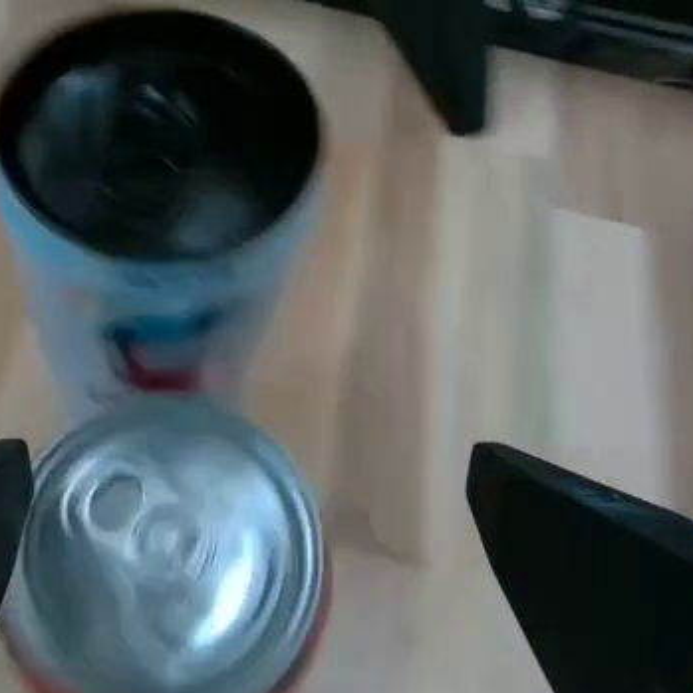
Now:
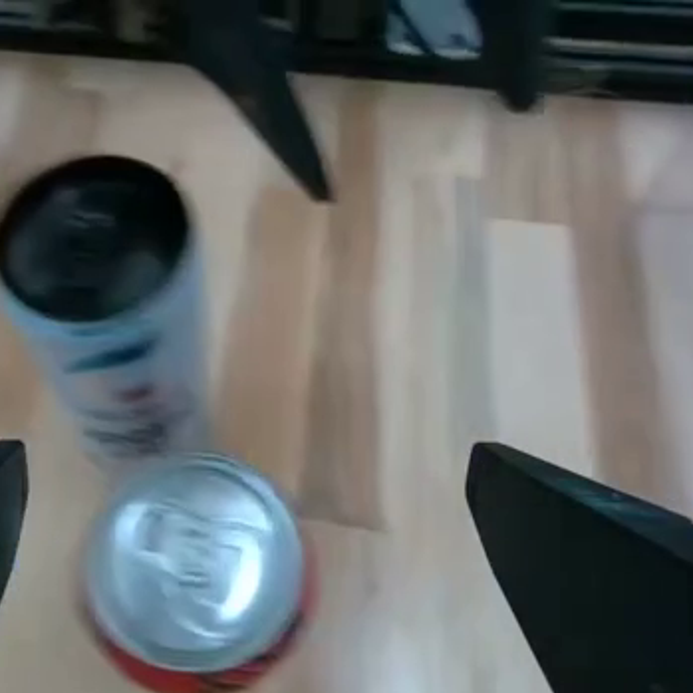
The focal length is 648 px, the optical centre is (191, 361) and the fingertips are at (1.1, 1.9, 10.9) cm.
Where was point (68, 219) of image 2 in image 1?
[128, 100]
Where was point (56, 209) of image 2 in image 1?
[110, 82]
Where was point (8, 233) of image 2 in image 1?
[25, 106]
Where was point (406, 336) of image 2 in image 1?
[458, 330]
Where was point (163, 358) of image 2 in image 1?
[237, 329]
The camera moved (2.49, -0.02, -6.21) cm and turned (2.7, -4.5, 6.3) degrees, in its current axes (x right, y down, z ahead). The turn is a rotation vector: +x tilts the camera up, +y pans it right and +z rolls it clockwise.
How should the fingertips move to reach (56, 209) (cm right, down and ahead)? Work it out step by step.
In image 1: (110, 82)
Lens distortion: small
With the camera's turn undone = (110, 82) rotated by (-2.7, 4.5, -6.3) degrees = (135, 127)
Shift in y = 127 − 209 = -82 px
Pixels from centre = 127 − 361 = -234 px
Depth = (focal length × move down − pixels from centre × move ahead) ÷ shift = (648 × (-0.02) − (-234) × (-6.21)) ÷ (-82) = (-12.96 − 1453.14) ÷ (-82) = -1466.1 ÷ (-82) = 17.9 cm
Right of the camera = (x − centre x) × depth ÷ focal length = (56 − 191) × 17.9 ÷ 648 = -3.7 cm
Down from the camera = (y − centre y) × depth ÷ focal length = (209 − 361) × 17.9 ÷ 648 = -4.2 cm
From the fingertips = (right, down, depth) − fingertips = (-3.7, -4.2, 17.9) − (1.1, 1.9, 10.9) = (-4.8, -6.1, 7.0) cm
Between the fingers? no
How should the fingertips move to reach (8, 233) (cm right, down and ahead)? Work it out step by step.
In image 1: (25, 106)
Lens distortion: small
With the camera's turn undone = (25, 106) rotated by (-2.7, 4.5, -6.3) degrees = (56, 161)
Shift in y = 161 − 233 = -72 px
Pixels from centre = 161 − 361 = -200 px
Depth = (focal length × move down − pixels from centre × move ahead) ÷ shift = (648 × (-0.02) − (-200) × (-6.21)) ÷ (-72) = (-12.96 − 1242) ÷ (-72) = -1254.96 ÷ (-72) = 17.4 cm
Right of the camera = (x − centre x) × depth ÷ focal length = (8 − 191) × 17.4 ÷ 648 = -4.9 cm
Down from the camera = (y − centre y) × depth ÷ focal length = (233 − 361) × 17.4 ÷ 648 = -3.4 cm
From the fingertips = (right, down, depth) − fingertips = (-4.9, -3.4, 17.4) − (1.1, 1.9, 10.9) = (-6.0, -5.3, 6.5) cm
Between the fingers? no
